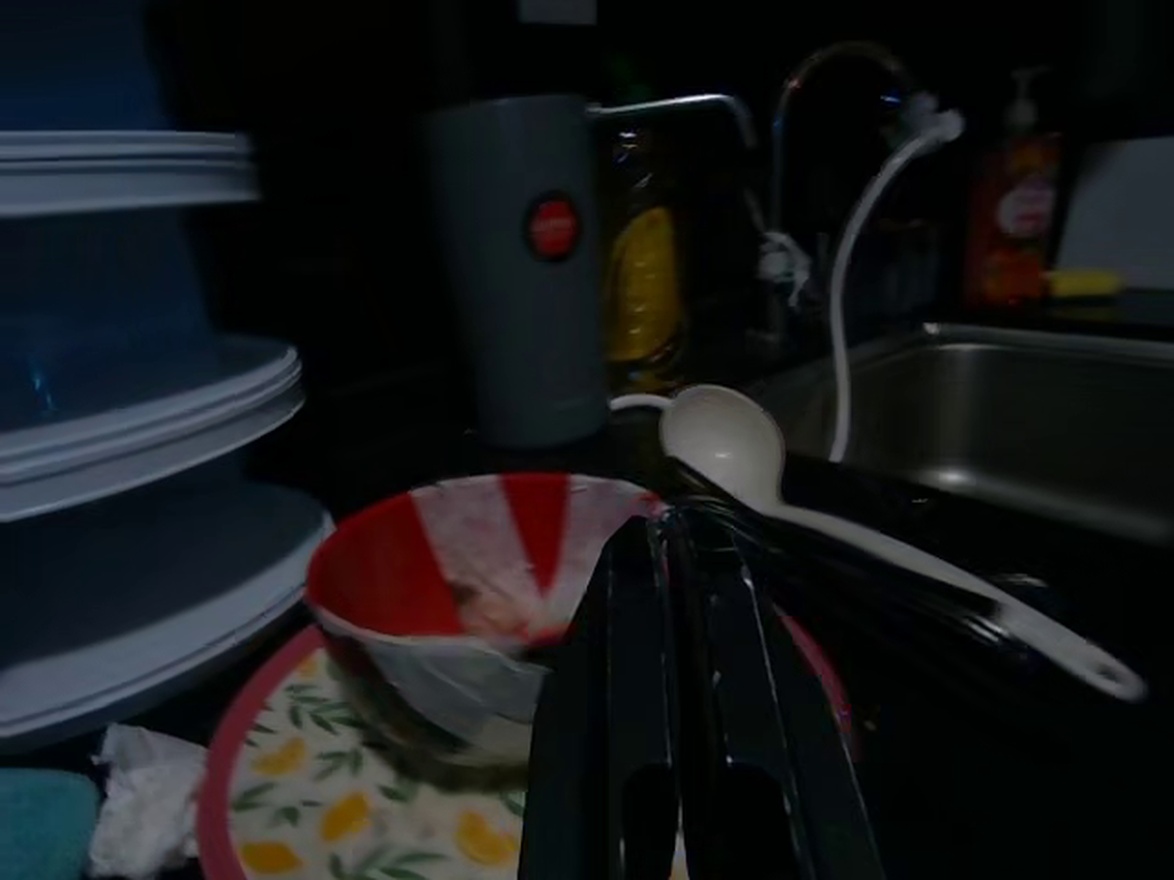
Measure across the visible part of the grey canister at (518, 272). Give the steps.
Physical size ≈ 10.5 cm
Edges: (447, 281), (597, 264)
Size in pixels = √((597 − 447)² + (281 − 264)²) = 151 px
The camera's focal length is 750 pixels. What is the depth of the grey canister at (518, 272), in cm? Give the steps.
Depth = focal length × physical size ÷ size in pixels = 750 × 10.5 ÷ 151 = 52.2 cm
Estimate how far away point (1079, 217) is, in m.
1.011
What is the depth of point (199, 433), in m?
0.294
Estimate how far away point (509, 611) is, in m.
0.307
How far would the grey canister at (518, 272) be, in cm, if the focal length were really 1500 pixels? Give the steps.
Depth = focal length × physical size ÷ size in pixels = 1500 × 10.5 ÷ 151 = 104.3 cm
